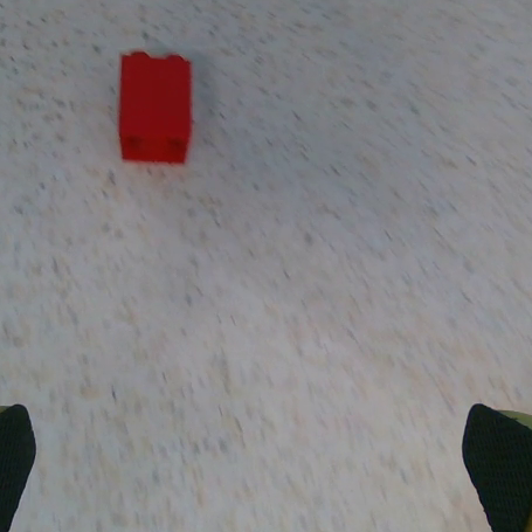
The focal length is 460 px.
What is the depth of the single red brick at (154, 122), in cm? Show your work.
Real span ≈ 4.7 cm
Endpoints: (154, 56), (154, 161)
Apparent span = 161 - 56 = 105 px
Depth = focal length · real span / apparent span = 460 · 4.7 / 105 = 20.6 cm
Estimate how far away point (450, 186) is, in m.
0.259
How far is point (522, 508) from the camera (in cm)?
7.5
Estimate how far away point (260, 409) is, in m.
0.216
